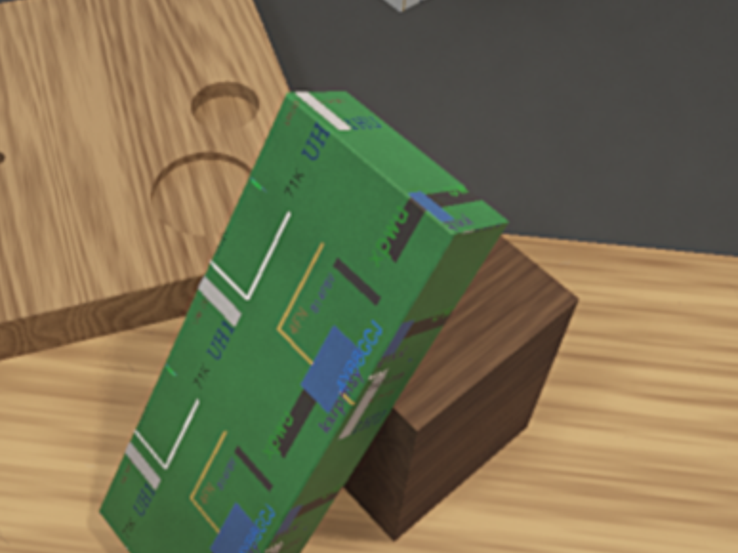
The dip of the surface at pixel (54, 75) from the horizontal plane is 0 degrees.
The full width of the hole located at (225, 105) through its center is 0.03 meters.
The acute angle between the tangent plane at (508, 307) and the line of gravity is 90 degrees.
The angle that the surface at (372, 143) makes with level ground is 31 degrees.
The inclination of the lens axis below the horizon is 54 degrees.
